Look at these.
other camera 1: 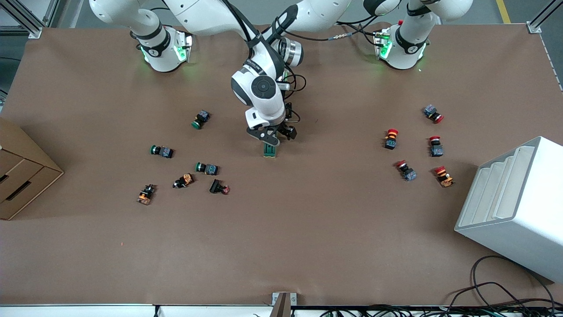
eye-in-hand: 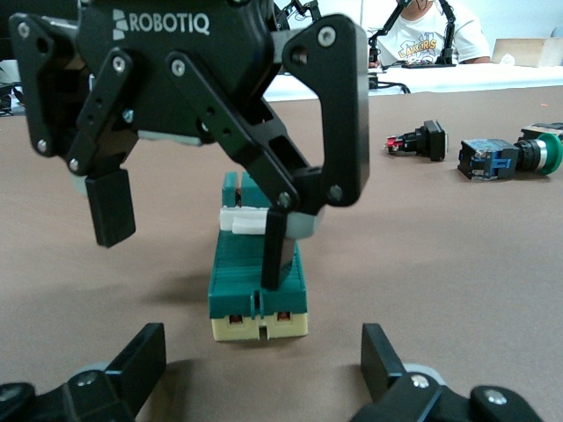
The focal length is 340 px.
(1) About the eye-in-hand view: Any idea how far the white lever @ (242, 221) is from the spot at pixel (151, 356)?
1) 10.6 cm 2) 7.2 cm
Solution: 2
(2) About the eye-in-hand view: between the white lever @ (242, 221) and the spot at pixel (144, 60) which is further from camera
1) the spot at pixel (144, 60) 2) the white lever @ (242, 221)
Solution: 2
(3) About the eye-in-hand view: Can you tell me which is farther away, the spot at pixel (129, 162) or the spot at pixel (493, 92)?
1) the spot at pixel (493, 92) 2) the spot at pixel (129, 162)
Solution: 1
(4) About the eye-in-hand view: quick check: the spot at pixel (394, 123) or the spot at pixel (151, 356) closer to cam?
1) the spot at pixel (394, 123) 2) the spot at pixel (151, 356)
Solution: 2
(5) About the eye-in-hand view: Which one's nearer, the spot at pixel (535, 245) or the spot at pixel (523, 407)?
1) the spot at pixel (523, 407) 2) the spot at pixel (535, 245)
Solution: 1
